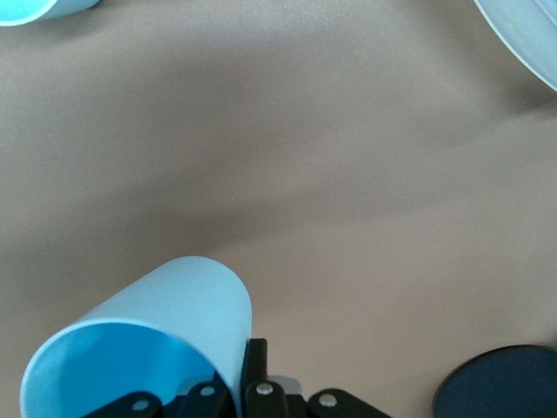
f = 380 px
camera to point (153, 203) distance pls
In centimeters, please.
30.2 centimeters
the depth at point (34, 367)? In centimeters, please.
12.7 centimeters
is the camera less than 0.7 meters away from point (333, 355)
yep
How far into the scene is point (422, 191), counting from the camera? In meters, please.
0.309 meters
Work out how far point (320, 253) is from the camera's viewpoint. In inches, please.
12.9 inches
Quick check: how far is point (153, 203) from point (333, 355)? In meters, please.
0.229 meters
